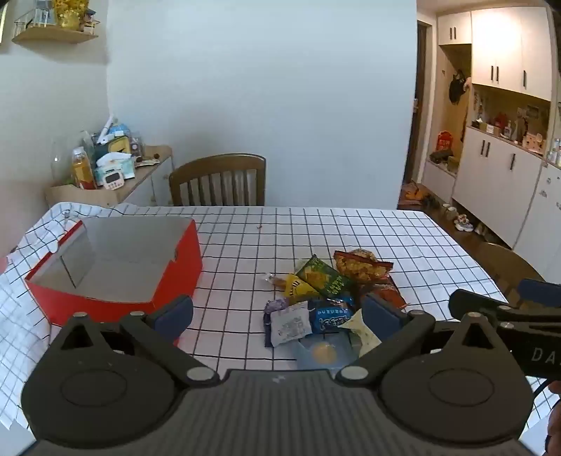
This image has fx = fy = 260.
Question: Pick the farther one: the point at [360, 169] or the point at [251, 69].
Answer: the point at [360, 169]

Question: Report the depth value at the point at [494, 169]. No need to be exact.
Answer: 165 cm

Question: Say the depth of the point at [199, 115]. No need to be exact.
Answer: 114 cm

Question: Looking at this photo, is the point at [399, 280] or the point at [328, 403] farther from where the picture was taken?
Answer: the point at [399, 280]

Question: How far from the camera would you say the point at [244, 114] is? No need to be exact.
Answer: 116 cm

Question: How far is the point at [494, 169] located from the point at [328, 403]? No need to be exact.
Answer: 253 cm

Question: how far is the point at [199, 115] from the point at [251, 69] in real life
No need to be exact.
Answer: 34 cm

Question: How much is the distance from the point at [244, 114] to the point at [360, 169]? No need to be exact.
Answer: 67 cm

